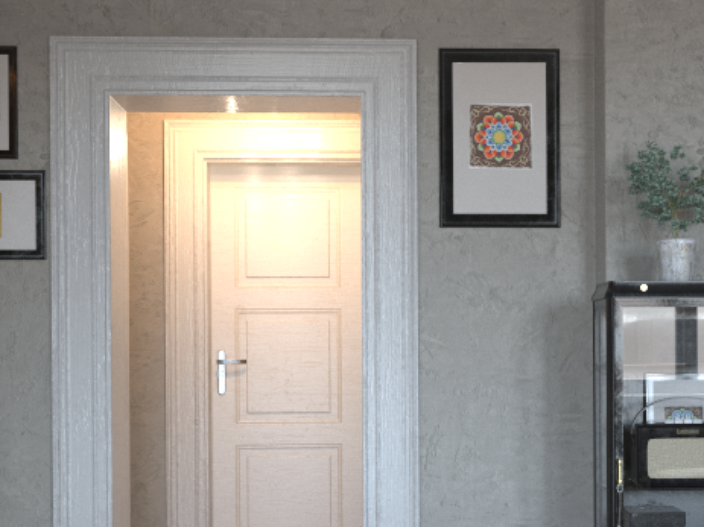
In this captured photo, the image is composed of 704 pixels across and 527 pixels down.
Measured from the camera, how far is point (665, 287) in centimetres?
446

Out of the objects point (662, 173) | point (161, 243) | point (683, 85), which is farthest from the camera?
point (161, 243)

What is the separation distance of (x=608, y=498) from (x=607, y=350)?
1.64 ft

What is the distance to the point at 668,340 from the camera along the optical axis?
14.5 feet

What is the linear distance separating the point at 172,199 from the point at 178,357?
797 mm

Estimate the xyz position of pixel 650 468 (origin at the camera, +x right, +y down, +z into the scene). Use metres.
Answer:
(0.99, 0.68, 4.41)

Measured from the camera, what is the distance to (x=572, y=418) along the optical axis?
16.5 feet

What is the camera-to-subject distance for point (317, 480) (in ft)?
22.9

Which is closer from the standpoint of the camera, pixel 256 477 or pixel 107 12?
pixel 107 12

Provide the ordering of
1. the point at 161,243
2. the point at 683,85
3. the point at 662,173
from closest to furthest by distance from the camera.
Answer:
the point at 662,173, the point at 683,85, the point at 161,243

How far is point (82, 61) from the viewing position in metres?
5.11

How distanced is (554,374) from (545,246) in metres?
0.49

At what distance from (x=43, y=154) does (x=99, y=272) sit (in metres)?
0.49

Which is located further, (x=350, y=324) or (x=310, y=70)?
(x=350, y=324)

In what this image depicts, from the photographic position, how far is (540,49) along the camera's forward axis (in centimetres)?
511

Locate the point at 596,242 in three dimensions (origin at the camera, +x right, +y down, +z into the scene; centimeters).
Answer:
(92, -8, 505)

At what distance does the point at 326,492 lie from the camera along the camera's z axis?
22.9ft

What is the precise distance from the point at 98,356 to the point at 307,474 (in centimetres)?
220

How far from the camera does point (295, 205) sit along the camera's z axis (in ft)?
23.2

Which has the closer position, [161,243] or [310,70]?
[310,70]

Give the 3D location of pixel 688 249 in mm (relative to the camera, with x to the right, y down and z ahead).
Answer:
(1146, -48, 4541)

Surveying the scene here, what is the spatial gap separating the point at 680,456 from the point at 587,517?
713 mm

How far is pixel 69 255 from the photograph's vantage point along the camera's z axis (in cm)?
507
